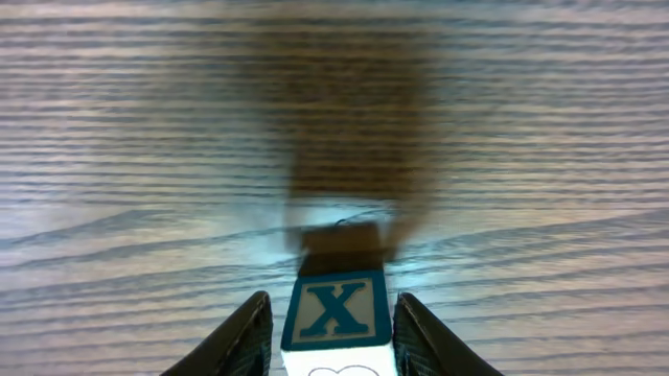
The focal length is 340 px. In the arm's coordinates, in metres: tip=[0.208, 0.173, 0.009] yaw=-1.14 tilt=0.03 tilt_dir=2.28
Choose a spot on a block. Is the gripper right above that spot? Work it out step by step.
Block: at (338, 332)
Going straight down, the gripper lands at: (330, 311)
Gap right in the image ≈ 0.002 m
Gap up in the image ≈ -0.002 m
Image right, in the arm's axes = (cos(yaw), sin(yaw)) = (cos(-1.14), sin(-1.14)) = (0.418, -0.909)
Image up, in the arm's axes = (-sin(yaw), cos(yaw)) = (0.909, 0.418)
Move = gap right × image right + gap up × image up = 0.002 × (0.418, -0.909) + (-0.002) × (0.909, 0.418) = (-0.001, -0.003) m
New position = tip + move = (0.208, 0.173) + (-0.001, -0.003) = (0.207, 0.170) m
Length of the move = √((-0.001)² + (-0.003)²) = 0.003 m
Lined up (within 0.02 m)? 0.003 < 0.02, so yes
